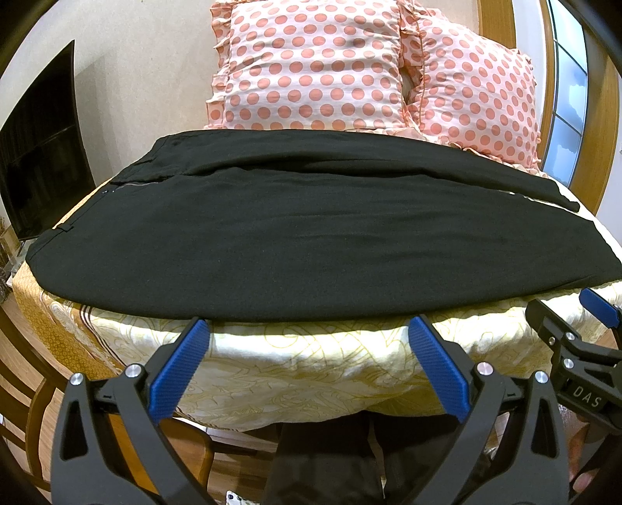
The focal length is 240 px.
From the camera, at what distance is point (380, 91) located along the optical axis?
40.6cm

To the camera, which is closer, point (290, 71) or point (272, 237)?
point (272, 237)

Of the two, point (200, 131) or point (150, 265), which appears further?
point (200, 131)

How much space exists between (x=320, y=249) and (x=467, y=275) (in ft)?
0.330

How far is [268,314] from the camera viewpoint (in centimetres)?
11.4

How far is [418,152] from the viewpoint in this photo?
0.289 m

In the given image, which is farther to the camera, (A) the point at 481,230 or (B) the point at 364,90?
(B) the point at 364,90

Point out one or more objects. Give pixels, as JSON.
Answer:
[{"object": "dark TV screen", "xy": [42, 143]}]

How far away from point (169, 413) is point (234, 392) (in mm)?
76

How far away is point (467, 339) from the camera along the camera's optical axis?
106 millimetres

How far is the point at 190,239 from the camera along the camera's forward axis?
0.159m

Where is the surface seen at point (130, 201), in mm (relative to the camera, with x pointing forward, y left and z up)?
(209, 204, 60)

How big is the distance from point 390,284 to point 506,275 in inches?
3.83

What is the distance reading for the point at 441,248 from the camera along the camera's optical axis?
0.154 meters

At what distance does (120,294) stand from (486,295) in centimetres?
22.9

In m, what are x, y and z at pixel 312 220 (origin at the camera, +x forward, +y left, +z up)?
(0.181, -0.002, 0.026)

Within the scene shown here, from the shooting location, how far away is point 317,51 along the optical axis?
0.365m

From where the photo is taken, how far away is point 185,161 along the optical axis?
0.292 m
